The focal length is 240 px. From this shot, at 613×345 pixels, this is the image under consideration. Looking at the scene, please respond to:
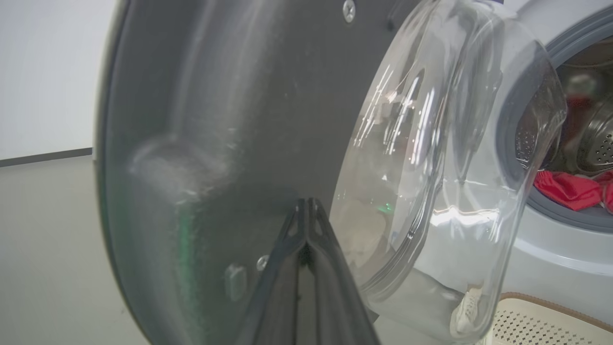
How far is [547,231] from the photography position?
38.2cm

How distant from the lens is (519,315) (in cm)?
41.6

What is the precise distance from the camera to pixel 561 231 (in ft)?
1.209

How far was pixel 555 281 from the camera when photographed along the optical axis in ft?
1.289

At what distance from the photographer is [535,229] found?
39.2 cm

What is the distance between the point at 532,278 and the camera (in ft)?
1.354

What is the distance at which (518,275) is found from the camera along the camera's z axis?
0.425 m

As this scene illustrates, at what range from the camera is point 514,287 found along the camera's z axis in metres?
0.437

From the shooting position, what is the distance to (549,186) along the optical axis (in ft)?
1.275
